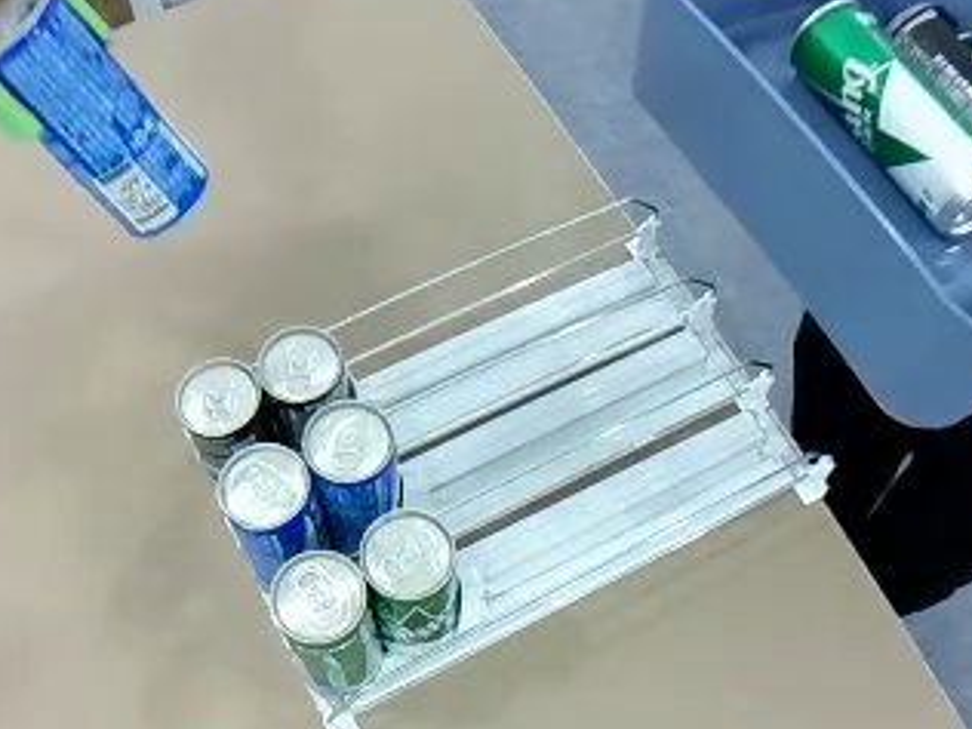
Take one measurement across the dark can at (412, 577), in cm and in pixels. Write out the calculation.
True size: about 4.6 cm
Edge pixels: (370, 584), (455, 570)
Size in the image = sqrt((455 - 370)^2 + (584 - 570)^2) = 86 px
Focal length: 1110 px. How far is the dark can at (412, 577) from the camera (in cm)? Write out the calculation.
Depth = focal length * true size / size in the image = 1110 * 4.6 / 86 = 59.4 cm
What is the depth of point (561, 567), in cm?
73.3
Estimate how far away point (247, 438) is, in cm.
64.3
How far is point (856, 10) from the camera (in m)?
0.518
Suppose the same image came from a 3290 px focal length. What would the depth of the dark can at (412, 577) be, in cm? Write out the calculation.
Depth = focal length * true size / size in the image = 3290 * 4.6 / 86 = 176.0 cm
